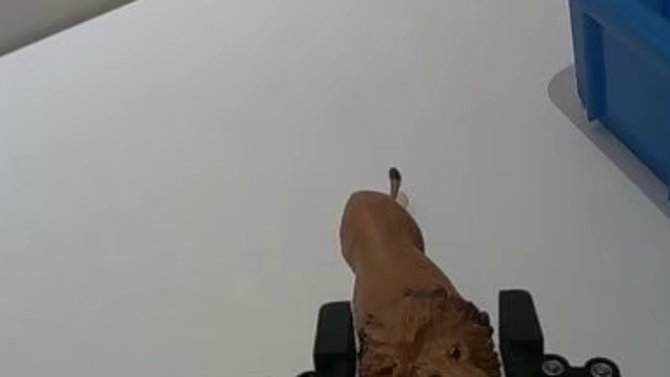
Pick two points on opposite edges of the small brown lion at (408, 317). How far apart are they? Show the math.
Actual size ~ 2.8 cm
Endpoints: (357, 324), (475, 308)
Size in pixels = sqrt((475 - 357)**2 + (324 - 308)**2) = 119 px
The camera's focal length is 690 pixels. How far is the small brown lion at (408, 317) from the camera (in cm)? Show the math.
Distance = focal length * actual size / size in pixels = 690 * 2.8 / 119 = 16.2 cm
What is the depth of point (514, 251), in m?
0.232
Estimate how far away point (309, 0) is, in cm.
36.4
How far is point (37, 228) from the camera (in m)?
0.278
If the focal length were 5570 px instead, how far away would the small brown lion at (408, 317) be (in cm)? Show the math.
Distance = focal length * actual size / size in pixels = 5570 * 2.8 / 119 = 131.1 cm
